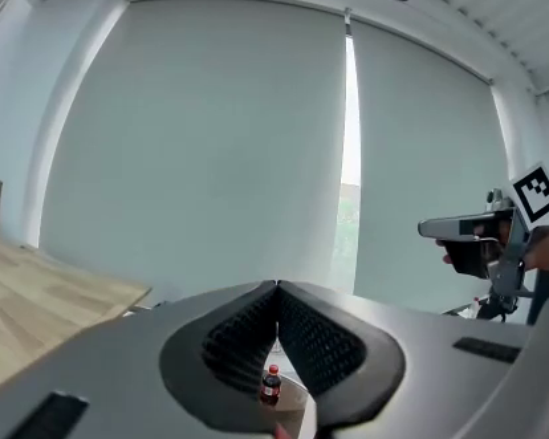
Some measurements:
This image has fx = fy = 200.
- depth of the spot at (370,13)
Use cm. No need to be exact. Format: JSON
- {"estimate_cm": 89}
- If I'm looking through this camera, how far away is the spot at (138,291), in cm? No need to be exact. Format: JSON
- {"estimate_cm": 66}
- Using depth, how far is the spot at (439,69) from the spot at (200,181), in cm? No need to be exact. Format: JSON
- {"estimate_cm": 201}
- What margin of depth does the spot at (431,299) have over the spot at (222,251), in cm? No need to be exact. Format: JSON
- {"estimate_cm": 18}
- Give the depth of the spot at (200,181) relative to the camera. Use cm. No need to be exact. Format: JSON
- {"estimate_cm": 93}
